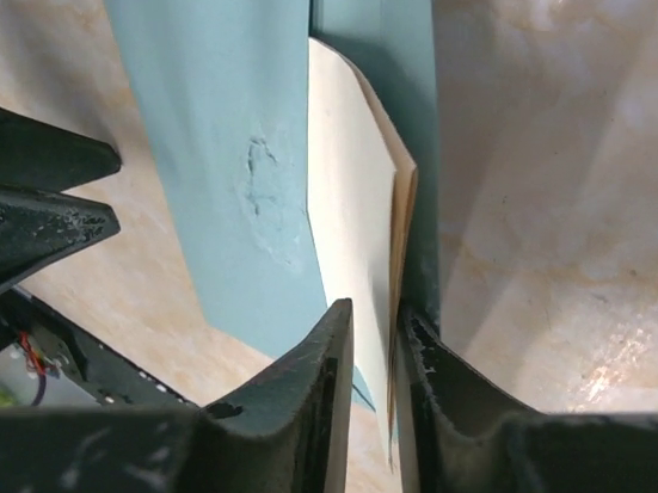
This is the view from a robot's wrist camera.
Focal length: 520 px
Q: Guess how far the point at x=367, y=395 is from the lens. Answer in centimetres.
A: 24.0
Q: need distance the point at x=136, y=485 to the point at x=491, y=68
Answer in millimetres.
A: 116
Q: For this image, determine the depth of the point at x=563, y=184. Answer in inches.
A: 5.0
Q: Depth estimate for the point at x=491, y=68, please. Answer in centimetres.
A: 12.0
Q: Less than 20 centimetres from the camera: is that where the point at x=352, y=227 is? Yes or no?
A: Yes
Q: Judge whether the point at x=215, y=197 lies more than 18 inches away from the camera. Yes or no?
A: No
